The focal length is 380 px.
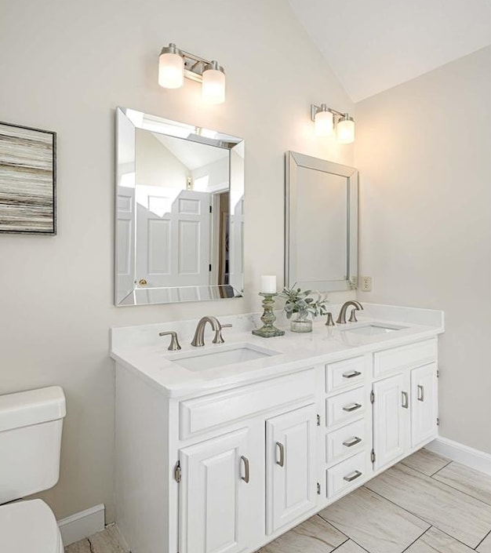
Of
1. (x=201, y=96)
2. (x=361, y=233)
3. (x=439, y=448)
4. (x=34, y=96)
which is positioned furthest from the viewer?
(x=361, y=233)

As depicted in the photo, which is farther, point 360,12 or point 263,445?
point 360,12

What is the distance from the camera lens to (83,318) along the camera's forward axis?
5.12 feet

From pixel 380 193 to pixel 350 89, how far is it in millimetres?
744

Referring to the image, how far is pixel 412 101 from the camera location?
7.67 feet

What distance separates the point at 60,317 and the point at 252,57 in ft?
5.51

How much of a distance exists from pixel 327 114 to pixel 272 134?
1.38 ft

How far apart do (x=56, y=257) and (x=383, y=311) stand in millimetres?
1979

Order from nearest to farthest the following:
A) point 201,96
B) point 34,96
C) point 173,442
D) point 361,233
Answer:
point 173,442 → point 34,96 → point 201,96 → point 361,233

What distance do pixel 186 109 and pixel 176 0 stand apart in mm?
509

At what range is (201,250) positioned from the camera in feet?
6.15

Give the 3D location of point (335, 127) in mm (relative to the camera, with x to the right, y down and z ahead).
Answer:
(590, -980, 2467)

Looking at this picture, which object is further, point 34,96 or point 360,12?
point 360,12

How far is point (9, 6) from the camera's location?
4.53 feet

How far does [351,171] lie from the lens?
8.52 feet

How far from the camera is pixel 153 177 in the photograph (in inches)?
67.0

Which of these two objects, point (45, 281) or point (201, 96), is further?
point (201, 96)

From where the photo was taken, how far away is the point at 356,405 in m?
1.73

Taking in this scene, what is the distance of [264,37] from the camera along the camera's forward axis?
213 centimetres

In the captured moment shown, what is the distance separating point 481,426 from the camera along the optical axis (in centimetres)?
208

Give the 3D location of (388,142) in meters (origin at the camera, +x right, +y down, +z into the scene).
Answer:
(0.94, -0.88, 2.47)

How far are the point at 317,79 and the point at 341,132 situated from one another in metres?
0.37

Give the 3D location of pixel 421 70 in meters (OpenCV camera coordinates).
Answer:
(1.06, -1.24, 2.26)
